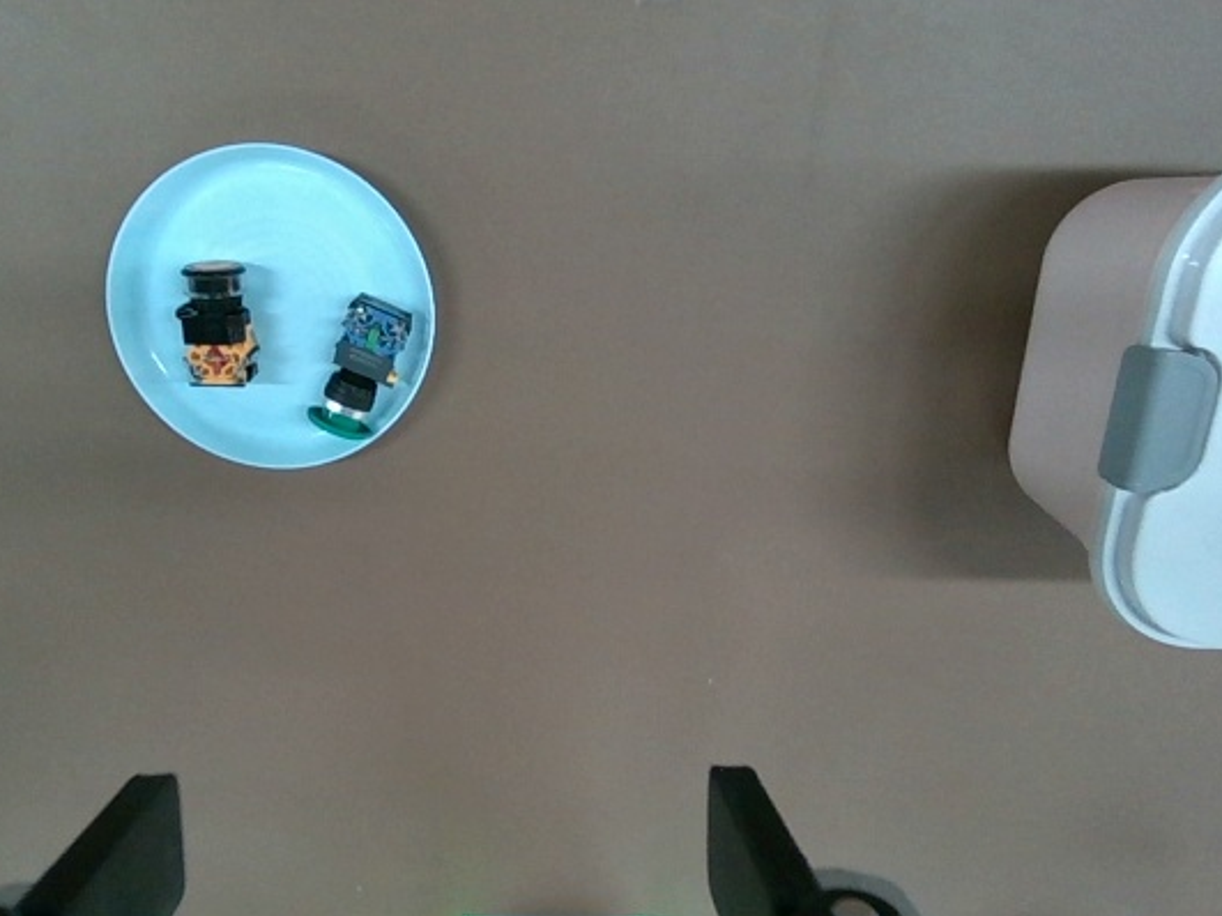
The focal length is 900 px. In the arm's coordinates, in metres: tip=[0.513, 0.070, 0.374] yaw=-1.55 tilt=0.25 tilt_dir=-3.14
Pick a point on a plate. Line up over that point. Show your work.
Plate: pixel (318, 238)
Spot straight below the gripper: (490, 337)
Offset right in the image: about -0.096 m
Offset up in the image: about 0.060 m
Image right, in the arm's axes = (cos(yaw), sin(yaw)) = (cos(-1.55), sin(-1.55)) = (0.021, -1.000)
Image up, in the arm's axes = (-sin(yaw), cos(yaw)) = (1.000, 0.021)
Move = offset right * image right + offset up * image up = -0.096 * (0.021, -1.000) + 0.060 * (1.000, 0.021) = (0.058, 0.097) m
New position = tip + move = (0.513, 0.070) + (0.058, 0.097) = (0.571, 0.167) m
Distance to move = sqrt(0.058^2 + 0.097^2) = 0.113 m
Lined up before the move (within 0.02 m)? 0.113 >= 0.02, so no
